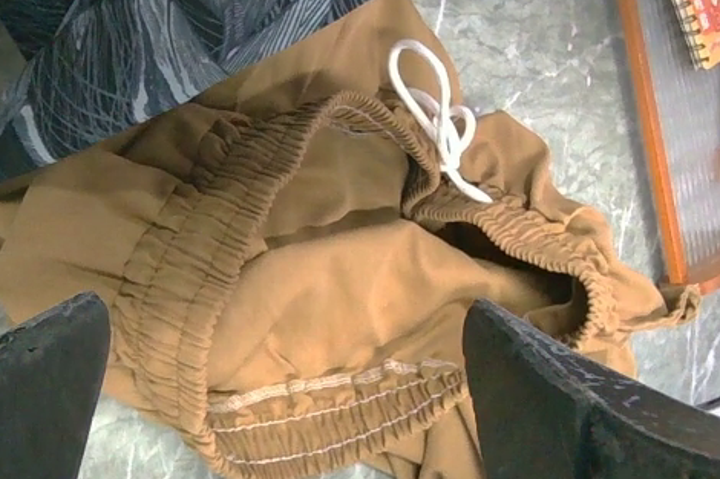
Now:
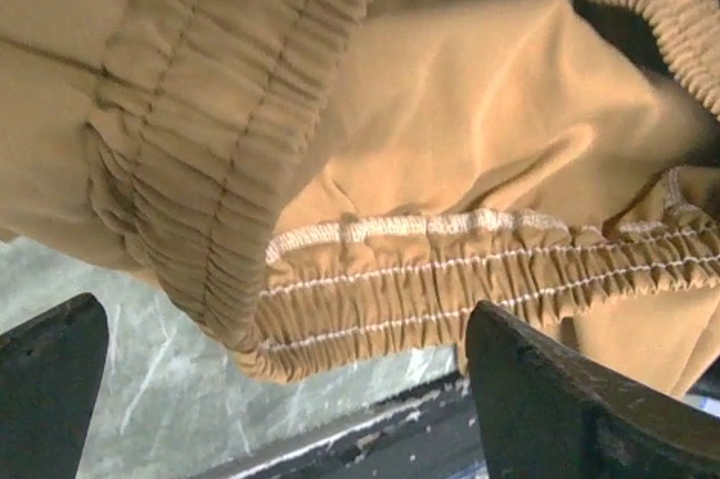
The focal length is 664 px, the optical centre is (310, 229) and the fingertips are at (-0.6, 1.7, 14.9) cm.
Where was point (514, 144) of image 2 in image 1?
[406, 320]
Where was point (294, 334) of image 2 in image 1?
[253, 455]
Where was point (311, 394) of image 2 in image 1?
out of view
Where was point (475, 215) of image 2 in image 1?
[384, 364]
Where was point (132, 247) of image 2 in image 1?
[138, 377]
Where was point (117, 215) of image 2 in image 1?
[129, 354]
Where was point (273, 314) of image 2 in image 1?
[237, 441]
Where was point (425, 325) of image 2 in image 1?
[358, 443]
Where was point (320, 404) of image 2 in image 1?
out of view
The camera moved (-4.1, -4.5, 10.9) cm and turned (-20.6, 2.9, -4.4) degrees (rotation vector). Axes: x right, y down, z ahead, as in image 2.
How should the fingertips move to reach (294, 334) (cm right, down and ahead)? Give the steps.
In image 1: (253, 455)
Lens distortion: small
Corrected for the turn = (253, 455) rotated by (20.6, -2.9, 4.4) degrees = (215, 203)
Disparity in y = 203 - 334 = -131 px
Pixels from centre = 203 - 229 = -26 px
Depth = (focal length * move down - pixels from centre * move ahead) / disparity = (664 * (-4.5) - (-26) * 10.9) / (-131) = (-2988 - (-283.4)) / (-131) = -2704.6 / (-131) = 20.6 cm
Right of the camera = (x - centre x) * depth / focal length = (294 - 310) * 20.6 / 664 = -0.5 cm
Down from the camera = (y - centre y) * depth / focal length = (334 - 229) * 20.6 / 664 = 3.3 cm
From the fingertips = (right, down, depth) - fingertips = (-0.5, 3.3, 20.6) - (-0.6, 1.7, 14.9) = (0.1, 1.6, 5.7) cm
Would the fingertips close on that exact spot? no
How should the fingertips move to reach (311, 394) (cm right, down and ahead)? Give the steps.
In image 1: out of view, so can't triangulate
Depth by eye ~ 27.7 cm
Right of the camera = (x - centre x) * depth / focal length = (311 - 310) * 27.7 / 664 = 0.0 cm
Down from the camera = (y - centre y) * depth / focal length = (394 - 229) * 27.7 / 664 = 6.9 cm
From the fingertips = (right, down, depth) - fingertips = (0.0, 6.9, 27.7) - (-0.6, 1.7, 14.9) = (0.6, 5.2, 12.8) cm
Would the fingertips close on that exact spot? no
